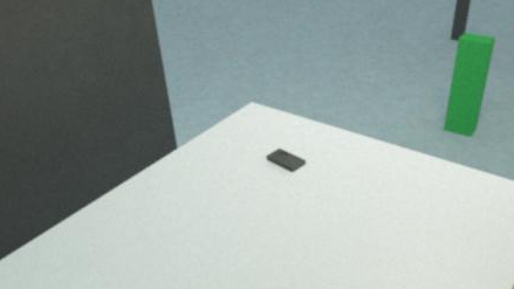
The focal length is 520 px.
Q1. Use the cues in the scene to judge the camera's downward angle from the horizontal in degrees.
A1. 31°.

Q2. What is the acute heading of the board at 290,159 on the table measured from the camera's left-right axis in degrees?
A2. 45°.

